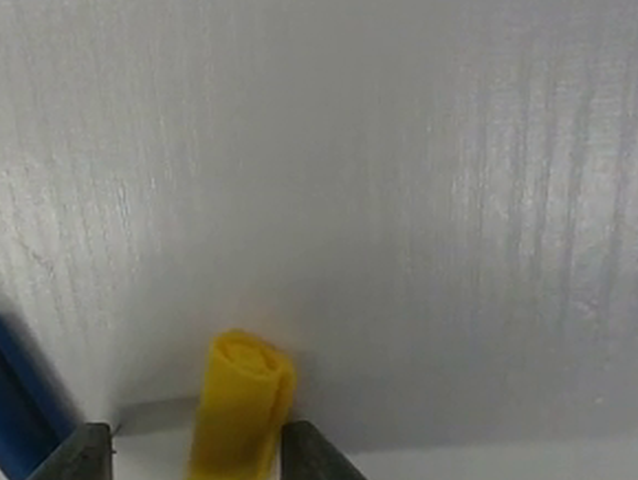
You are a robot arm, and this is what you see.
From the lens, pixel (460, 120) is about 12.1 cm away.
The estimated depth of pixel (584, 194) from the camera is 12.5 cm.
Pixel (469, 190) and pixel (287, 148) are 2.6 cm apart.
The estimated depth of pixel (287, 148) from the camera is 12.3 cm.
